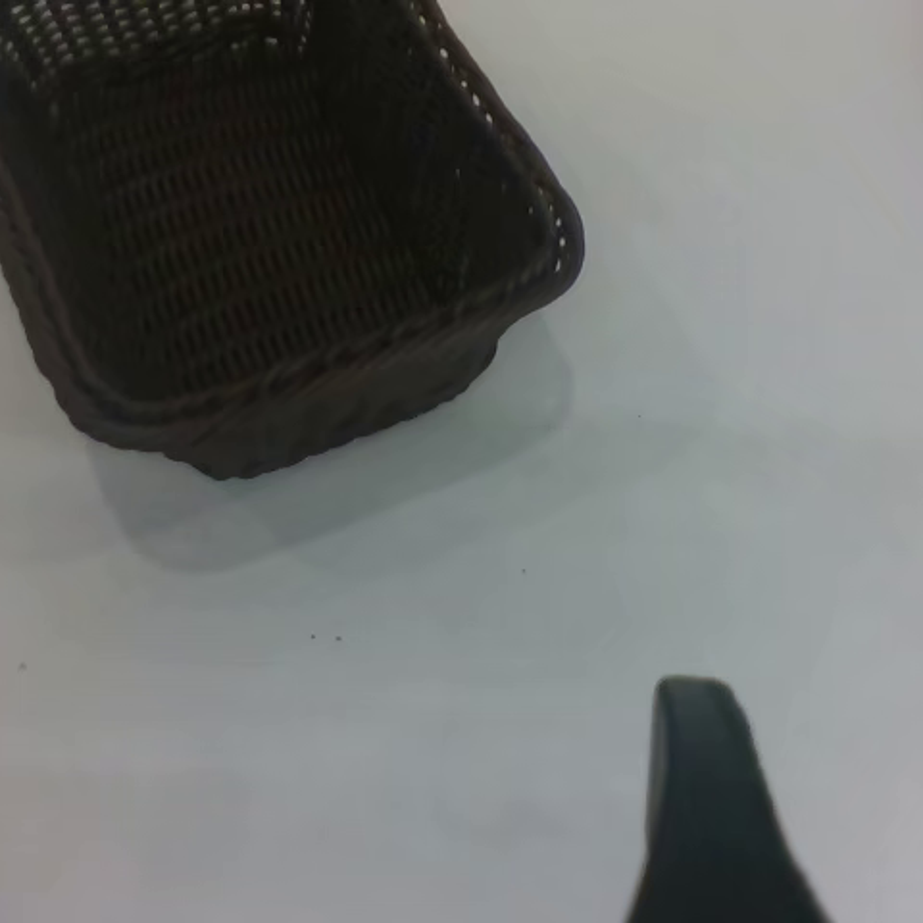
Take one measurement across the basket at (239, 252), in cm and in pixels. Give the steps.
Real size ≈ 19.5 cm
Opposite edges: (3, 272), (486, 76)
Apparent size = √((486 - 3)² + (272 - 76)²) = 521 px
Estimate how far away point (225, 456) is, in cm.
45.0
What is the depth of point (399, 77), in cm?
49.6
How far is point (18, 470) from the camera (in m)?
0.481
